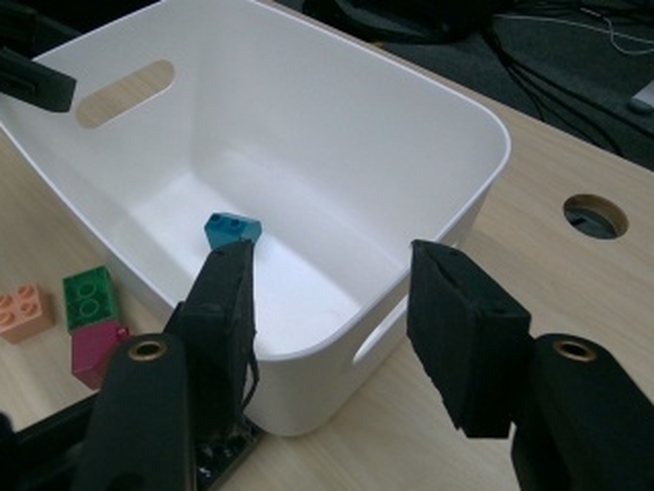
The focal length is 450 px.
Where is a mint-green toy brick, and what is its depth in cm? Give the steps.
Position in the image: (88, 289)
Endpoints: (66, 302), (112, 292)
Apparent span = √((112 - 66)² + (302 - 292)²) = 47 px
Physical span ≈ 3.5 cm
Depth = focal length · physical span / apparent span = 450 · 3.5 / 47 = 33.5 cm
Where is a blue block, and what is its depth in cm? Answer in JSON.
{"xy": [229, 228], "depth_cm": 33.1}
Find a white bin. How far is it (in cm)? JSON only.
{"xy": [299, 136], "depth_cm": 35.6}
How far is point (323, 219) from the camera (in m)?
0.37
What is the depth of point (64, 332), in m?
0.33
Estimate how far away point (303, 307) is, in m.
0.32
